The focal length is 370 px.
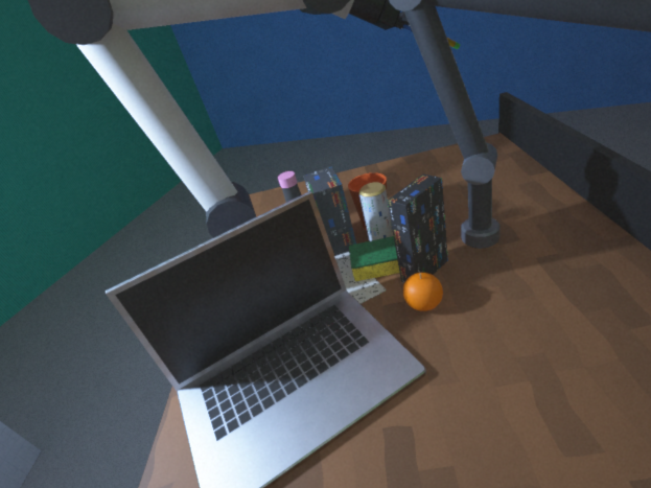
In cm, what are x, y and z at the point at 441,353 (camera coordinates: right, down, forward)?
(17.4, 16.5, 56.4)

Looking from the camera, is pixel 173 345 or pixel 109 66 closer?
pixel 173 345

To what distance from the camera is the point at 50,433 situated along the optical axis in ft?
5.820

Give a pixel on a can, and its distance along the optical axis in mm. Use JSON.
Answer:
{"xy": [376, 210], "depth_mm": 748}

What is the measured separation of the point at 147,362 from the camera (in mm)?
1998

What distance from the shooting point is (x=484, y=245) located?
71.7 centimetres

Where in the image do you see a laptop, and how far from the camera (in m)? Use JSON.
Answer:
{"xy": [263, 347], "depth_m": 0.641}

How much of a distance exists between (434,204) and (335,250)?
255mm

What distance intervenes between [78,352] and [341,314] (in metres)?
2.199

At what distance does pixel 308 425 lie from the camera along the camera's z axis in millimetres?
509

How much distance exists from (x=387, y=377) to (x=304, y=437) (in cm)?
13.9

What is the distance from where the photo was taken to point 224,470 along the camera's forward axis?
0.488 meters

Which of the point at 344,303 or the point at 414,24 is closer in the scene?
the point at 414,24

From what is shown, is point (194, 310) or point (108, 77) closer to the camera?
point (194, 310)

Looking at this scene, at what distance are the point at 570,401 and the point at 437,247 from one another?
30.3cm

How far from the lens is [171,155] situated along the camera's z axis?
736 mm

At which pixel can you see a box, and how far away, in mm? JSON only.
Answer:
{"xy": [331, 208], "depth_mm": 755}

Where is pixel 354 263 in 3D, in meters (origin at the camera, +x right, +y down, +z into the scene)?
(0.056, 0.039, 0.721)

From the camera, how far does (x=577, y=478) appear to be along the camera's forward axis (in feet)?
1.322

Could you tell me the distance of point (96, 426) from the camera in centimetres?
173.8
